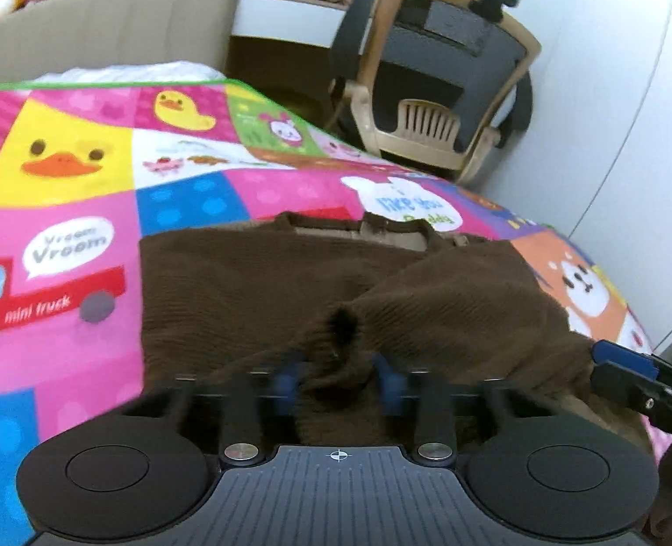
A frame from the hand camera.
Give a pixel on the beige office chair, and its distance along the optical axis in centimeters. column 428, row 110, 80.0 centimetres
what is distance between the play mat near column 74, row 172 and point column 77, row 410 roughly 26.7 centimetres
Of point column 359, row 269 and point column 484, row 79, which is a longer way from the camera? Point column 484, row 79 is more distant.
